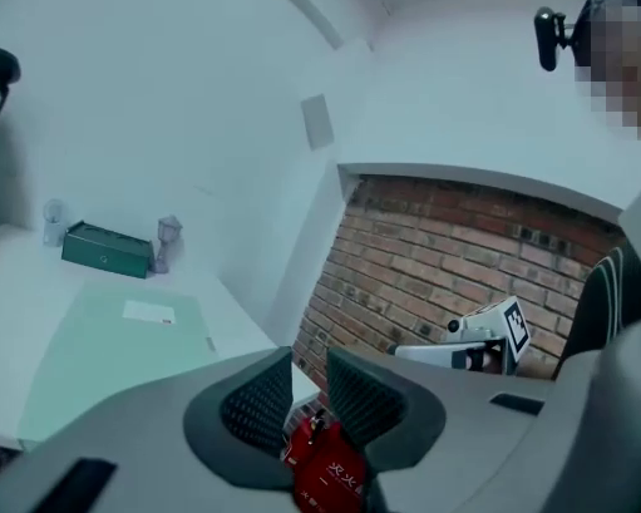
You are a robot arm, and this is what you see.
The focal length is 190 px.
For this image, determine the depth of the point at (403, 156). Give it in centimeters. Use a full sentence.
Relative to the camera, the point at (403, 156) sits at a depth of 60.9 cm.
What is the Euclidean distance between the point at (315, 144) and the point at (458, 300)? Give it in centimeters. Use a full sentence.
Going straight from the point at (315, 144) to the point at (458, 300) covers 86.4 cm.
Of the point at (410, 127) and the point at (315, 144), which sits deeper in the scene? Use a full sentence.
Given the point at (410, 127) and the point at (315, 144), the farther one from the lens is the point at (315, 144).
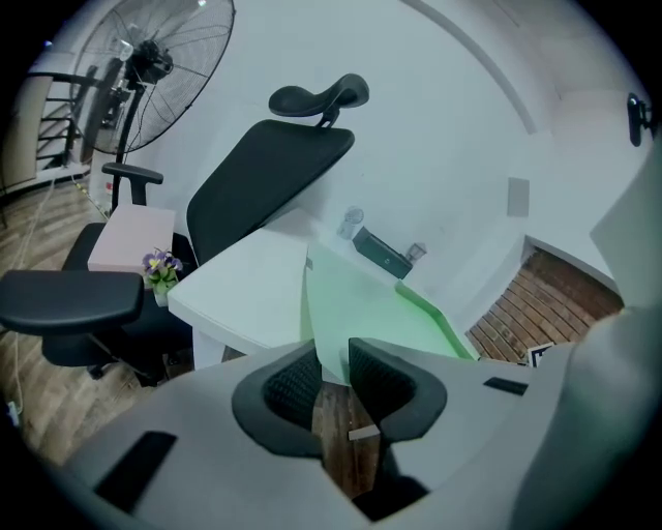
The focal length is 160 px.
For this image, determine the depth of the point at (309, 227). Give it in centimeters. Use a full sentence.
Relative to the camera, the point at (309, 227) sits at a depth of 46.2 cm.
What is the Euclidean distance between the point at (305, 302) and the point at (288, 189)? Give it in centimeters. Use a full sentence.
Going straight from the point at (305, 302) to the point at (288, 189) covers 18.5 cm.
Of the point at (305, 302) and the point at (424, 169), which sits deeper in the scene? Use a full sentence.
Given the point at (305, 302) and the point at (424, 169), the farther one from the lens is the point at (424, 169).
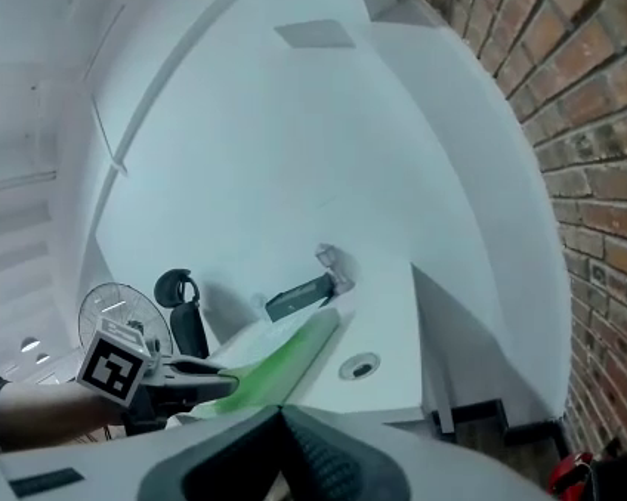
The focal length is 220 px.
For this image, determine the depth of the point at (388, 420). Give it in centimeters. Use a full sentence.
Relative to the camera, the point at (388, 420) sits at a depth of 19.5 cm.
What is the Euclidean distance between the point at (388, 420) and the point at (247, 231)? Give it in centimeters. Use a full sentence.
Going straight from the point at (388, 420) to the point at (247, 231) covers 85.9 cm.
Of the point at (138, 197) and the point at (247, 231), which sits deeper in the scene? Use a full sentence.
Given the point at (138, 197) and the point at (247, 231), the farther one from the lens is the point at (138, 197).
